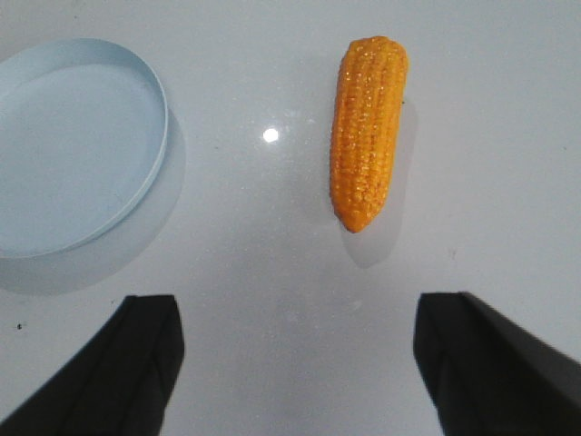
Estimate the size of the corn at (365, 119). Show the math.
Physical span: about 13.2 cm
Opposite edges: (349, 230), (378, 36)
Span in pixels = sqrt((378 - 349)^2 + (230 - 36)^2) = 196 px
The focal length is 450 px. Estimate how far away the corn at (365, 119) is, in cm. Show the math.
Distance = focal length * physical span / span in pixels = 450 * 13.2 / 196 = 30.3 cm
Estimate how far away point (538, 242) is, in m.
0.278
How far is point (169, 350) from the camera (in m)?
0.100
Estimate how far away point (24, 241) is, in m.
0.322
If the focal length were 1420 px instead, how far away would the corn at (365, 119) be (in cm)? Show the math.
Distance = focal length * physical span / span in pixels = 1420 * 13.2 / 196 = 95.6 cm
